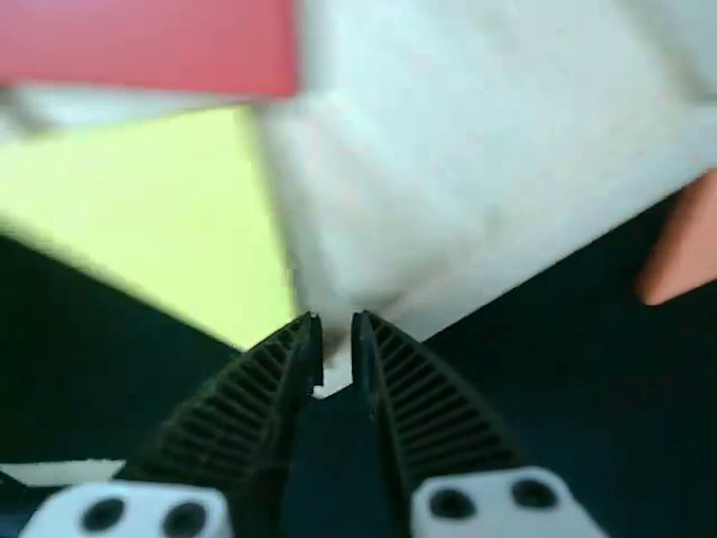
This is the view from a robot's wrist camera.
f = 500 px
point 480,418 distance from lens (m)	0.09
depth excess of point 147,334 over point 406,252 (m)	0.02
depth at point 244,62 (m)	0.10
